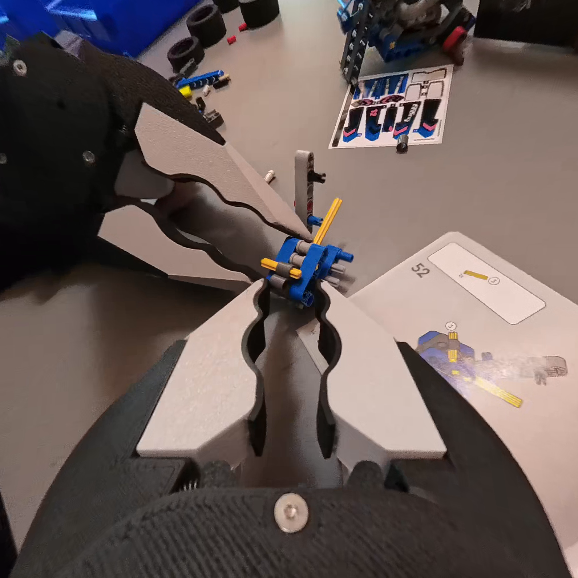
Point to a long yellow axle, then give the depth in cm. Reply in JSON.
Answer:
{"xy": [327, 220], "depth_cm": 16.5}

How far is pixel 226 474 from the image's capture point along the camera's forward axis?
0.056 m

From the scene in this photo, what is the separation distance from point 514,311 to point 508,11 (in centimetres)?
22.4

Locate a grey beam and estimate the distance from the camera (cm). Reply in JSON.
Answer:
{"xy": [304, 182], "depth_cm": 15.6}

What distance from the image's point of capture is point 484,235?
0.538 feet

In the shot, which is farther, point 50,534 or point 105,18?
point 105,18

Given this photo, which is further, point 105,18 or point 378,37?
point 105,18

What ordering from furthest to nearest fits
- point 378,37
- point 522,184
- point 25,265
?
point 25,265 → point 378,37 → point 522,184

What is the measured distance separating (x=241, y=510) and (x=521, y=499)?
0.052 m

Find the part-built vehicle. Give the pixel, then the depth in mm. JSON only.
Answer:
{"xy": [395, 5], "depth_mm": 226}

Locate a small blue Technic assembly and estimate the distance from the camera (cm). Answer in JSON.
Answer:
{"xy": [307, 273], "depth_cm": 14.8}

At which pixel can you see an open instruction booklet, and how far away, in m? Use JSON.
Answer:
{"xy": [471, 337], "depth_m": 0.127}

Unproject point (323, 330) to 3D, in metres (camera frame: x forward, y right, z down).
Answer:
(0.103, 0.012, 0.015)

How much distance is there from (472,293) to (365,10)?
219mm

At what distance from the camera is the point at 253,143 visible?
0.873ft

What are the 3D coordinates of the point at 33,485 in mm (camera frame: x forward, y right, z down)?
(171, -156, 121)

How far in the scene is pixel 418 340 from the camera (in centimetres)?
13.6

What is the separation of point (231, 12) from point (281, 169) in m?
0.320

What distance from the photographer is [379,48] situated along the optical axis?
24.3 centimetres

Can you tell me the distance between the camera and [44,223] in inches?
6.19

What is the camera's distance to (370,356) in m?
0.086

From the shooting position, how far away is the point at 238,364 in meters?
0.083

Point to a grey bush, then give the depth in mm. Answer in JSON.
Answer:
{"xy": [280, 267], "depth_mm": 147}
